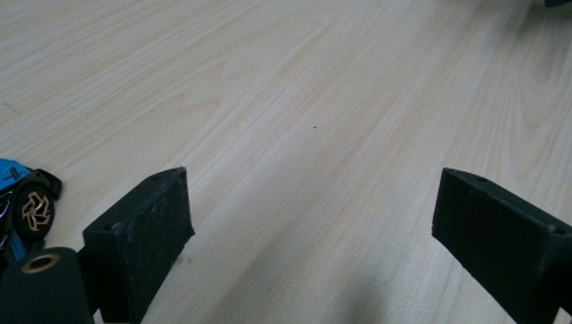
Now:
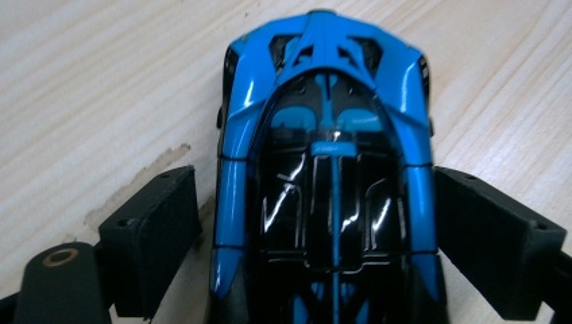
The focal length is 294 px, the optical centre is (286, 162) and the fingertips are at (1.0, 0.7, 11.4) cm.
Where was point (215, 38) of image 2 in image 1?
out of view
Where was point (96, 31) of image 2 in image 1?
out of view
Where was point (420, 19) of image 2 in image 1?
[98, 145]
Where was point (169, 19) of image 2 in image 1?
out of view
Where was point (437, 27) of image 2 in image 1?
[111, 149]
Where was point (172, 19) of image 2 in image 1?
out of view
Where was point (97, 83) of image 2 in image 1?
out of view
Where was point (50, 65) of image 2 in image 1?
out of view
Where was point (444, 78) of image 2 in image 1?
[104, 189]
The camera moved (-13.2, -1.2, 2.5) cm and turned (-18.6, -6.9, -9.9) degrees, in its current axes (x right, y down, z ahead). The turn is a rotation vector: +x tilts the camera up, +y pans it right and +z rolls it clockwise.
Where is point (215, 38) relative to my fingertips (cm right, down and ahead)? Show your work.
In image 1: out of view, so can't triangulate
Depth by eye ≈ 12.7 cm
Right of the camera = (x − centre x) × depth / focal length = (215 − 286) × 12.7 / 294 = -3.1 cm
Down from the camera = (y − centre y) × depth / focal length = (38 − 162) × 12.7 / 294 = -5.4 cm
From the fingertips = (right, down, depth) − fingertips = (-3.1, -5.4, 12.7) − (1.0, 0.7, 11.4) = (-4.1, -6.1, 1.3) cm
Between the fingers? no
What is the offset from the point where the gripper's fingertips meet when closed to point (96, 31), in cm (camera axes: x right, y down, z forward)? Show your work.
In image 1: out of view, so can't triangulate
Depth by eye ≈ 12.8 cm
Right of the camera ≈ -8.4 cm
Down from the camera ≈ -5.8 cm
From the fingertips = (right, down, depth) − fingertips = (-8.4, -5.8, 12.8) − (1.0, 0.7, 11.4) = (-9.4, -6.5, 1.4) cm
Between the fingers? no
